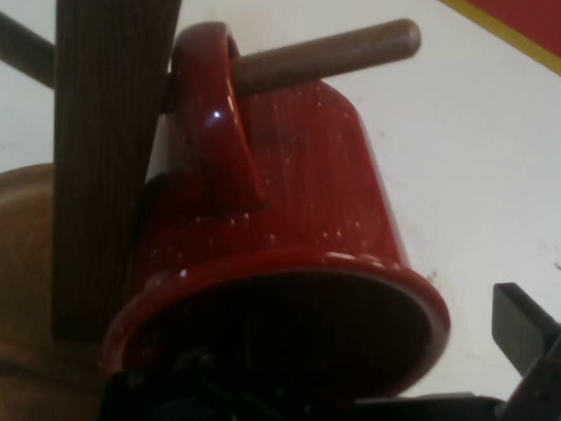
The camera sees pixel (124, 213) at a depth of 15 cm.
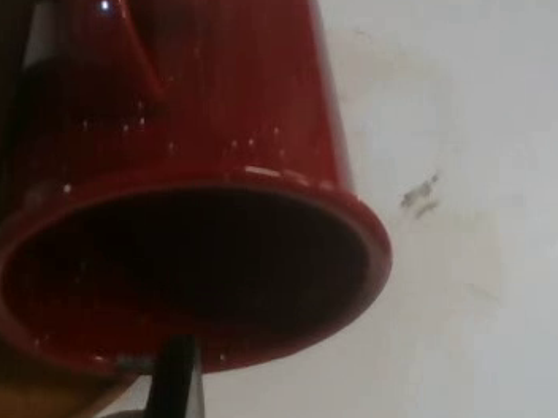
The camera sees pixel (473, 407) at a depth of 34 cm.
